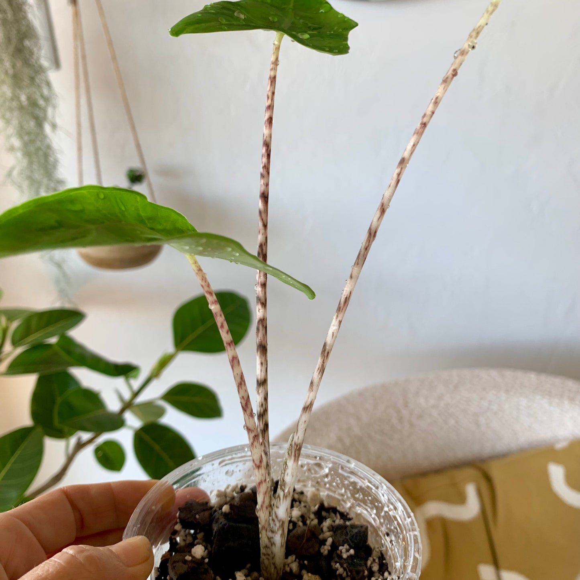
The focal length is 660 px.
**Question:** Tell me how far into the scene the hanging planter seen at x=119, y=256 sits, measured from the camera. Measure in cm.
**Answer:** ~121.8 centimeters.

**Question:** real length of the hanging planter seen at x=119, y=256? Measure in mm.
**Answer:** ~145 millimeters.

